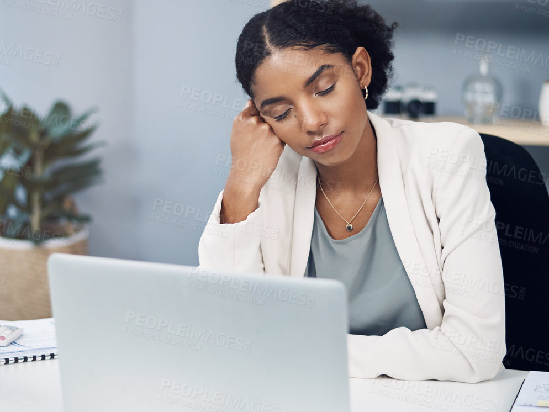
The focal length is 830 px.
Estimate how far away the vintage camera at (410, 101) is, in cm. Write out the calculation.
Edge pixels: (383, 98), (436, 103)
Real size ≈ 16.4 cm
Size in pixels = sqrt((436 - 383)^2 + (103 - 98)^2) = 53 px
Distance = focal length * real size / size in pixels = 830 * 16.4 / 53 = 256.8 cm
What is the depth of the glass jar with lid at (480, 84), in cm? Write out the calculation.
Edge pixels: (482, 54), (490, 122)
Real size ≈ 20.6 cm
Size in pixels = sqrt((490 - 482)^2 + (122 - 54)^2) = 68 px
Distance = focal length * real size / size in pixels = 830 * 20.6 / 68 = 251.4 cm
